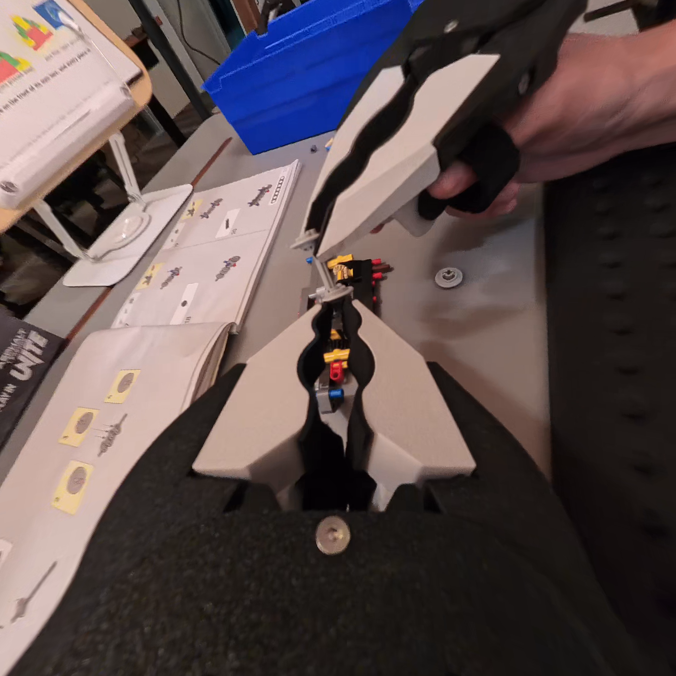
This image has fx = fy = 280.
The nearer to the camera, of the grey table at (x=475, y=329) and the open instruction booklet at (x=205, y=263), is the grey table.
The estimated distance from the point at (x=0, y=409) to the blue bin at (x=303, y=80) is fifty-one centimetres.
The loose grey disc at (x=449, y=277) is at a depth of twenty-one centimetres.
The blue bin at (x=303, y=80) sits thirty-six centimetres from the camera.
